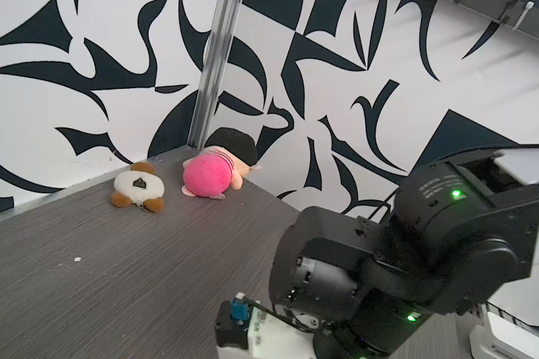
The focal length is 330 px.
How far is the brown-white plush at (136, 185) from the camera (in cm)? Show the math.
Actual size ≈ 7.7 cm
Edge pixels: (114, 182), (163, 189)
Apparent size = √((163 − 114)² + (189 − 182)²) = 49 px
Depth = focal length × actual size / apparent size = 330 × 7.7 / 49 = 51.9 cm
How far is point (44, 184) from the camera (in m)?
0.503
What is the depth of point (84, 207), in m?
0.496
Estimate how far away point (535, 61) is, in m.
0.541
